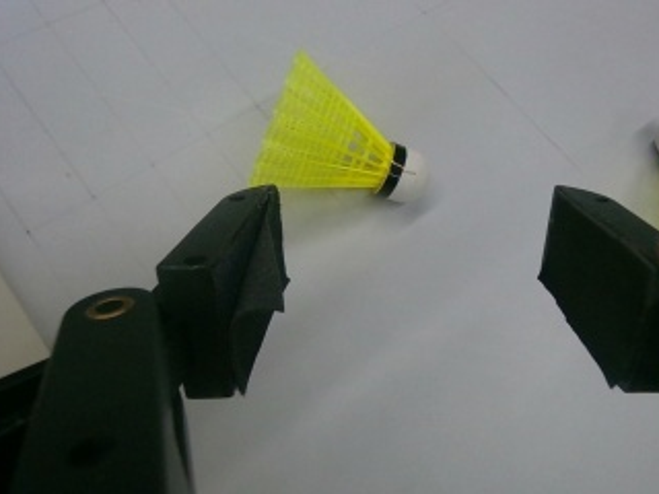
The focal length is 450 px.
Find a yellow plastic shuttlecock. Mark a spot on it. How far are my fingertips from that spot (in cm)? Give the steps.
Where the fingertips would meet: pixel (413, 228), depth ~ 10.8 cm
Yellow plastic shuttlecock: pixel (324, 151), depth ~ 19.0 cm
Forward = object depth - fingertip depth = 19.0 - 10.8 = 8.2 cm
Right of the fingertips ~ -3.4 cm
Down from the fingertips ~ -3.6 cm
Straight-line distance = sqrt(forward**2 + right**2 + down**2) = sqrt(8.2**2 + (-3.4)**2 + (-3.6)**2) = 9.6 cm
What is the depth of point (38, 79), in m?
0.225
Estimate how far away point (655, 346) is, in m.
0.080
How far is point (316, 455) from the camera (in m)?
0.187
